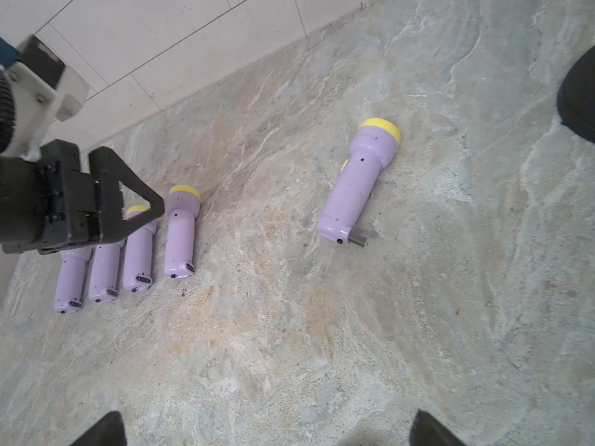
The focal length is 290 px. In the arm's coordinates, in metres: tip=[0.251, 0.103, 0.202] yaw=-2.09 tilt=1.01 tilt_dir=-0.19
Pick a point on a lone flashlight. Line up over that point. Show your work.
Lone flashlight: pixel (357, 181)
Where the gripper would land: (369, 421)
Error right in the image ≈ 0.026 m (measured parallel to the ground, though from here the point appears left of the landing spot)
Error up in the image ≈ 0.204 m
Image right, in the arm's axes = (cos(yaw), sin(yaw)) = (cos(-2.09), sin(-2.09)) = (-0.496, -0.868)
Image up, in the arm's axes = (-sin(yaw), cos(yaw)) = (0.868, -0.496)
Move = error right * image right + error up * image up = 0.026 * (-0.496, -0.868) + 0.204 * (0.868, -0.496) = (0.164, -0.124) m
New position = tip + move = (0.251, 0.103) + (0.164, -0.124) = (0.415, -0.021) m
Length of the move = sqrt(0.164^2 + (-0.124)^2) = 0.206 m
Lined up before the move (within 0.02 m)? 0.206 >= 0.02, so no
